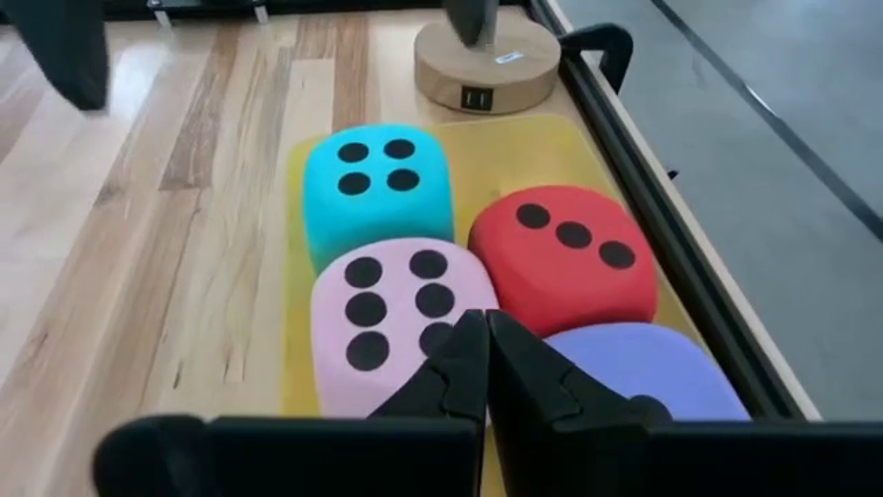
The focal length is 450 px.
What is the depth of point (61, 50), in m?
0.086
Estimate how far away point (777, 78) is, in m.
2.037
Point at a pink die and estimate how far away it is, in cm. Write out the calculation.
Pixel: (400, 287)
Endpoints: (315, 368), (459, 247)
Apparent size = √((459 − 315)² + (368 − 247)²) = 188 px
Actual size ≈ 8.2 cm
Depth = focal length × actual size ÷ apparent size = 450 × 8.2 ÷ 188 = 19.6 cm
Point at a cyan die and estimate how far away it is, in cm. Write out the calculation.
Pixel: (375, 171)
Endpoints: (303, 208), (448, 173)
Apparent size = √((448 − 303)² + (208 − 173)²) = 149 px
Actual size ≈ 7.8 cm
Depth = focal length × actual size ÷ apparent size = 450 × 7.8 ÷ 149 = 23.6 cm
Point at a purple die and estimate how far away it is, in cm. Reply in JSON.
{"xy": [636, 356], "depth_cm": 17.8}
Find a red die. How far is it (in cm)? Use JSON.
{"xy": [556, 239], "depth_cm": 21.4}
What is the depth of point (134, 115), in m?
0.400
